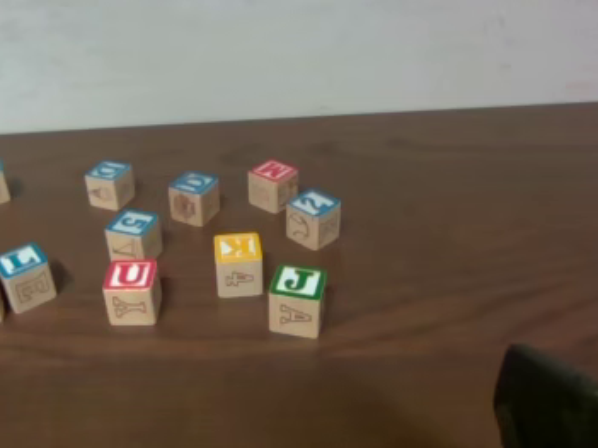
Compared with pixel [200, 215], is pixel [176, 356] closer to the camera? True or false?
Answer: True
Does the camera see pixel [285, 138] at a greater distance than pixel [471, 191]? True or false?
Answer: True
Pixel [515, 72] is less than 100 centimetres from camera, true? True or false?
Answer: True
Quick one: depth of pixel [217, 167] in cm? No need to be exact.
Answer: 52 centimetres
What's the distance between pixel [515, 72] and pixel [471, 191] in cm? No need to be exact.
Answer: 24 centimetres
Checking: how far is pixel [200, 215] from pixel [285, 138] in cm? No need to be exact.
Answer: 18 centimetres
